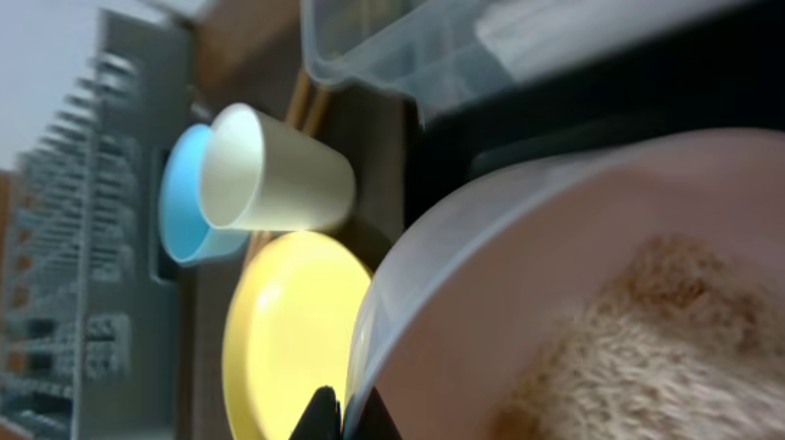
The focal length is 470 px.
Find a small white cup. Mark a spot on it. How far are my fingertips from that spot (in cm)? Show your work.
Where the fingertips would meet: at (339, 426), depth ~ 9.5 cm
Small white cup: at (276, 178), depth ~ 26.0 cm
Forward = object depth - fingertip depth = 26.0 - 9.5 = 16.5 cm
Right of the fingertips ~ -3.5 cm
Down from the fingertips ~ -7.8 cm
Total distance = sqrt(forward**2 + right**2 + down**2) = sqrt(16.5**2 + (-3.5)**2 + (-7.8)**2) = 18.6 cm
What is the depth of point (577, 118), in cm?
20.5
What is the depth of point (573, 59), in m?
0.199
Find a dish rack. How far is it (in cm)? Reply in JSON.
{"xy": [88, 328], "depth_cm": 43.5}
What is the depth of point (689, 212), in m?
0.120
